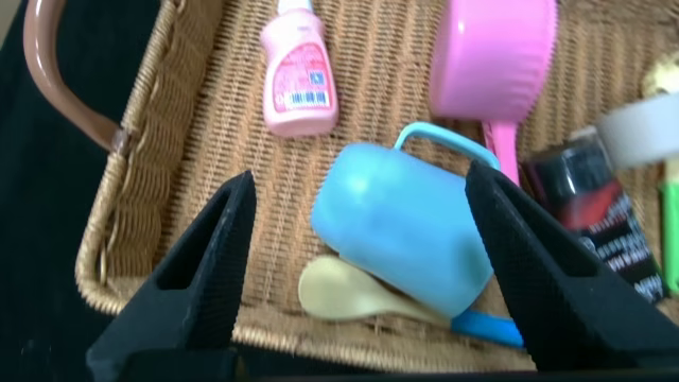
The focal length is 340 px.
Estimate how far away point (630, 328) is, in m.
0.064
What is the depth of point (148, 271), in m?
0.239
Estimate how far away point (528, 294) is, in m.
0.086
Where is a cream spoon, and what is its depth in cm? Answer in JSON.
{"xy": [355, 297], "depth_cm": 22.6}
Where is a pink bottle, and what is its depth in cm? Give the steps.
Location: (297, 69)
Endpoints: (267, 69), (330, 67)
Apparent size = √((330 − 267)² + (69 − 67)²) = 63 px
True size ≈ 4.7 cm
Distance from the camera = focal length × true size ÷ apparent size = 340 × 4.7 ÷ 63 = 25.4 cm
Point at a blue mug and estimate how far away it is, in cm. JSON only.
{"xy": [408, 233], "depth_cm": 18.5}
